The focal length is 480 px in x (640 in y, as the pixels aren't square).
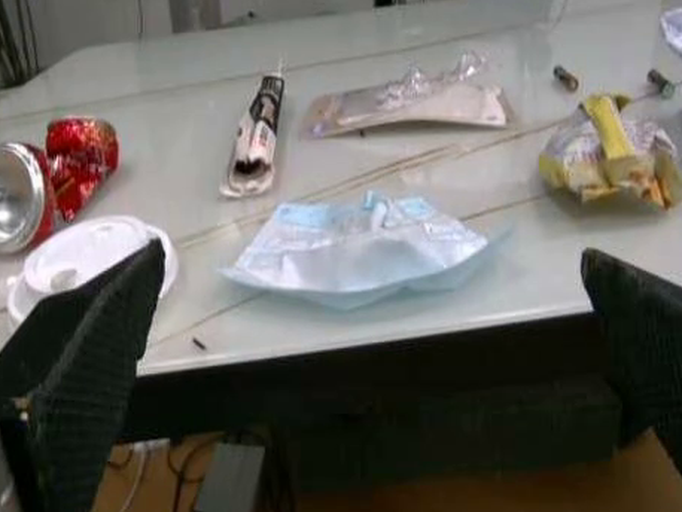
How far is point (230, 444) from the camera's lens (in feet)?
3.927

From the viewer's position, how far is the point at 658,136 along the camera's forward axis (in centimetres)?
29.3

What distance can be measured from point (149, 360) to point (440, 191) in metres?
0.211

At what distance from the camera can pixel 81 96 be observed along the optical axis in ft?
2.072

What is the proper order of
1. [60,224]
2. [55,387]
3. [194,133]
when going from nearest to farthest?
[55,387], [60,224], [194,133]

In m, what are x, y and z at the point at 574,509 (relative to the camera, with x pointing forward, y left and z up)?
(1.089, -0.516, -0.421)

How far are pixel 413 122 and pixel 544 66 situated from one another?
20.7 cm

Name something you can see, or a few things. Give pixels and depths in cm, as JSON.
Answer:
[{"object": "face mask", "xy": [362, 249], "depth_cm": 26.2}]

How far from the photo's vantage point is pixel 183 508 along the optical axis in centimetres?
113.6

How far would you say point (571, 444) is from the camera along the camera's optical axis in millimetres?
1151

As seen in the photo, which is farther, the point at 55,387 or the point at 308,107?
the point at 308,107

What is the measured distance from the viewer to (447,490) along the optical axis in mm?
1137

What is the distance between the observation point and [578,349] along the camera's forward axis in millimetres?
253

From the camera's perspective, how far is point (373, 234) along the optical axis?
263 millimetres

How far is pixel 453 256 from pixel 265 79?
30.6 centimetres

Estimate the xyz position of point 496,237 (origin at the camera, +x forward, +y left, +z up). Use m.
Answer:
(0.293, -0.093, 0.009)

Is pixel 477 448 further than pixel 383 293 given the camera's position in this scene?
Yes

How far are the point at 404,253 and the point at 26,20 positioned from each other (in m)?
2.654
